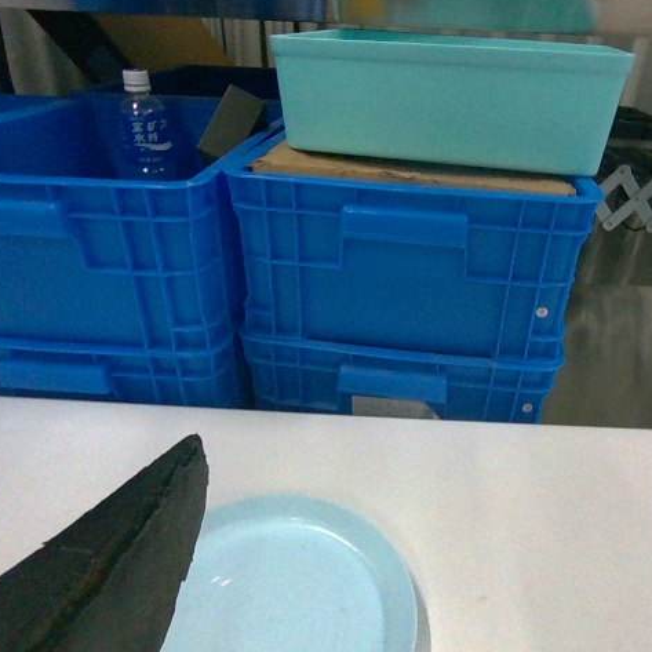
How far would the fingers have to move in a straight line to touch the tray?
0.299 metres.

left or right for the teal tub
Right.

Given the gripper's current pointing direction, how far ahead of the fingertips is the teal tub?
0.446 metres.

